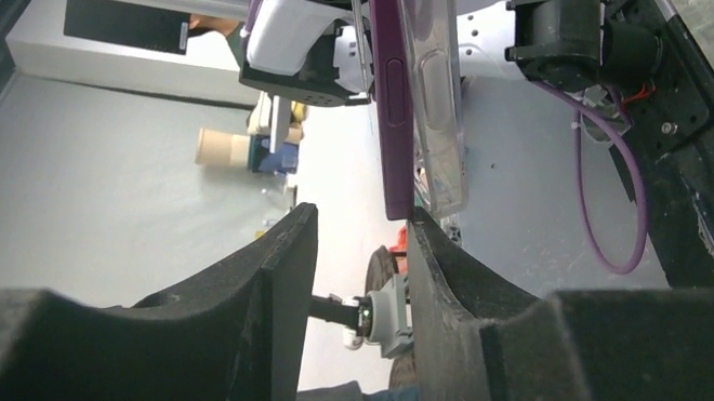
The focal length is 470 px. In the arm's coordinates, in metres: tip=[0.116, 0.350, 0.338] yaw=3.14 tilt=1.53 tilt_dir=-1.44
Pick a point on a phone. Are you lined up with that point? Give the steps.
Phone: pixel (388, 45)
Spot straight below the gripper: right of the picture
Offset right in the picture ≈ 0.061 m (as if seen from straight overhead; perspective puts the point's pixel left of the landing spot)
Offset up in the picture ≈ 0.011 m
Picture right, in the arm's axes = (cos(yaw), sin(yaw)) = (cos(3.14), sin(3.14)) = (-1.000, 0.002)
Picture up, in the arm's axes = (-sin(yaw), cos(yaw)) = (-0.002, -1.000)
Move = offset right × picture right + offset up × picture up = 0.061 × (-1.000, 0.002) + 0.011 × (-0.002, -1.000) = (-0.061, -0.011) m
Target = tip + move = (0.116, 0.350) + (-0.061, -0.011) = (0.055, 0.339) m
Length of the move = √((-0.061)² + (-0.011)²) = 0.062 m
Lined up (within 0.02 m)? 0.062 ≥ 0.02, so no
